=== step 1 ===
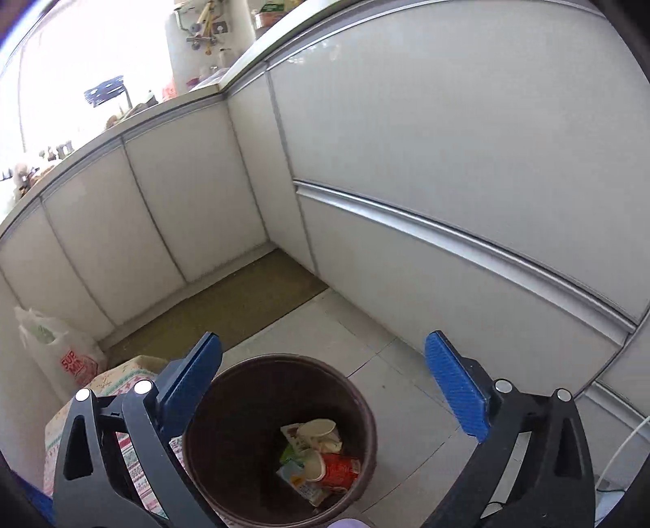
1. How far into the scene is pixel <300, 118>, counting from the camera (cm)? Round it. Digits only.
45
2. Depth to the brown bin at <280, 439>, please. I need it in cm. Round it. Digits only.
45
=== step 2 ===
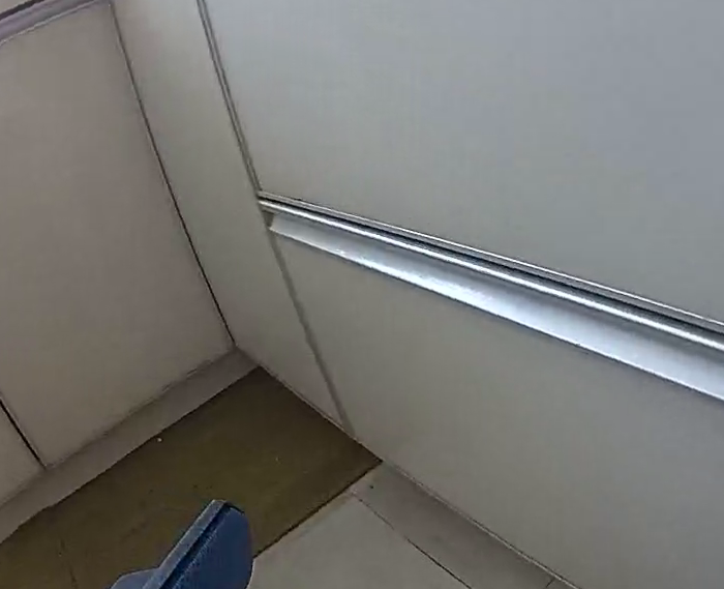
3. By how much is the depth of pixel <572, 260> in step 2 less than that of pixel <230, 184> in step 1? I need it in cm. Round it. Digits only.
57
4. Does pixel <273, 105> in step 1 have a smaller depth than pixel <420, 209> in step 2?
no
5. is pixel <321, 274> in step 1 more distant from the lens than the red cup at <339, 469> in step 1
yes
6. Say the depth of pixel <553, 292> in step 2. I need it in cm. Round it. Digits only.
34
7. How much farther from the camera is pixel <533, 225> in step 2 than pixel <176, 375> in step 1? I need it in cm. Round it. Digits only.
26
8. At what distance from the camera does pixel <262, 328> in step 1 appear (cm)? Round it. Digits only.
80
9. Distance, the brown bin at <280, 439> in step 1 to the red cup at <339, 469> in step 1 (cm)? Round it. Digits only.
17
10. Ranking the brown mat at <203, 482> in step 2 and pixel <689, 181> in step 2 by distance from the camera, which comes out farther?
brown mat at <203, 482> in step 2
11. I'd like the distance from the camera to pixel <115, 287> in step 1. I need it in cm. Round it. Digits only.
74
